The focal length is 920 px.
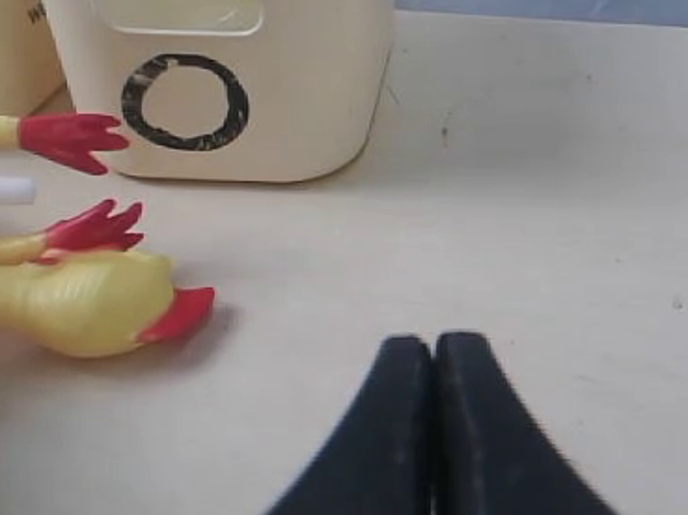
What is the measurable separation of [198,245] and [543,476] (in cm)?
38.6

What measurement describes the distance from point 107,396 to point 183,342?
38 millimetres

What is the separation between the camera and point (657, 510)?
1.061 ft

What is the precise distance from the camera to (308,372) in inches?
15.20

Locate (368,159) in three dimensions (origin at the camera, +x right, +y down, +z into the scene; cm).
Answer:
(1.3, -5.5, 51.4)

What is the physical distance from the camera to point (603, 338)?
0.390 metres

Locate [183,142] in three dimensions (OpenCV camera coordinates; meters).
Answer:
(-0.082, -0.059, 0.481)

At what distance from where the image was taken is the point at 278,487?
34.3 cm

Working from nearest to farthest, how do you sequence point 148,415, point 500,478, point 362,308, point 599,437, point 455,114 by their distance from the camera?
point 500,478
point 599,437
point 148,415
point 362,308
point 455,114

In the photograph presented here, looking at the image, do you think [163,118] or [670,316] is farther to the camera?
[163,118]

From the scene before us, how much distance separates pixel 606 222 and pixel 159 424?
0.764 feet

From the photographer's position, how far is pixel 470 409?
0.096m

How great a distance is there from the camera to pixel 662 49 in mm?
612

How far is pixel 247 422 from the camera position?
1.208ft

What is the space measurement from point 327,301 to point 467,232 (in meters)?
0.083

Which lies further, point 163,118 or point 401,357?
point 163,118

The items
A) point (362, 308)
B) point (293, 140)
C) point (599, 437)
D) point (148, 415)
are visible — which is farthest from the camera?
point (293, 140)

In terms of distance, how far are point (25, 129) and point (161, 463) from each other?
0.147 metres

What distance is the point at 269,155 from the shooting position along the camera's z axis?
0.477 meters

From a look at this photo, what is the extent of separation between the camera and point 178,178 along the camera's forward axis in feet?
1.645

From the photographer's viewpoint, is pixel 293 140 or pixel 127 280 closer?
pixel 127 280

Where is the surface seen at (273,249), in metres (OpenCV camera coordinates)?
(-0.034, -0.004, 0.452)

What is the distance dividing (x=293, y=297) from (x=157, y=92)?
12.8 centimetres
